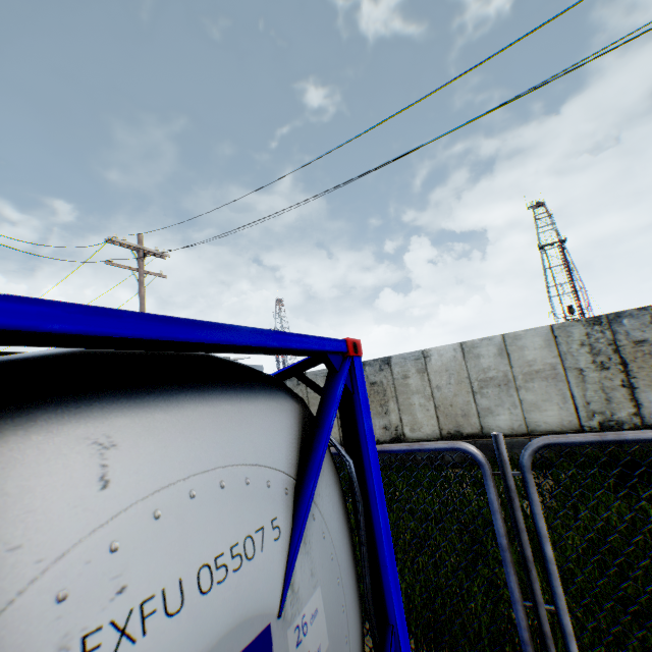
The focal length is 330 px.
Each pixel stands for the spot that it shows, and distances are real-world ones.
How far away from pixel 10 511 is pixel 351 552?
1.92 meters

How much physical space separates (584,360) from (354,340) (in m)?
9.24

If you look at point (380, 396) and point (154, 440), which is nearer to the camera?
point (154, 440)

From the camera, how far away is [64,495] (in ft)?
3.01

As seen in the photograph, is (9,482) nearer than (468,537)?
Yes

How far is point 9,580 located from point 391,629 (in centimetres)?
217

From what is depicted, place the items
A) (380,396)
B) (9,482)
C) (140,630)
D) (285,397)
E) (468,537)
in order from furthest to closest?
(380,396) > (468,537) > (285,397) > (140,630) > (9,482)

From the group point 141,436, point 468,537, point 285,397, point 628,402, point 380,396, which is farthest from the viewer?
point 380,396

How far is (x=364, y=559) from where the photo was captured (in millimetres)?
2182

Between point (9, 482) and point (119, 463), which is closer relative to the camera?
point (9, 482)

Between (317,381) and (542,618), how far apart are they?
11122mm

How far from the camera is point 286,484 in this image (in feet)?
5.36

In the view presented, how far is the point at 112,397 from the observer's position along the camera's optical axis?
114cm

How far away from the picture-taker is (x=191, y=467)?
4.06 ft

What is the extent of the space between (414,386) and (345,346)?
9.30m

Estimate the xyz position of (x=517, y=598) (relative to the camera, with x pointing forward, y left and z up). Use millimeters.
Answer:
(2064, -1210, -1726)

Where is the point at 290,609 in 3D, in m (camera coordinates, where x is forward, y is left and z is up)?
(1.36, 0.15, -1.18)

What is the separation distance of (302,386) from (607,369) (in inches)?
382

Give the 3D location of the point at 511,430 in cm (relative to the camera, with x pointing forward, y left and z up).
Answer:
(942, -537, -302)

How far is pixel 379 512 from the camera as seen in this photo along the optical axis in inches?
86.3

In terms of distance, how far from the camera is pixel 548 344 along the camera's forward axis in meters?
9.17

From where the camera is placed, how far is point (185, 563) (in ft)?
3.51

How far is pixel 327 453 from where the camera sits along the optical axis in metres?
2.20
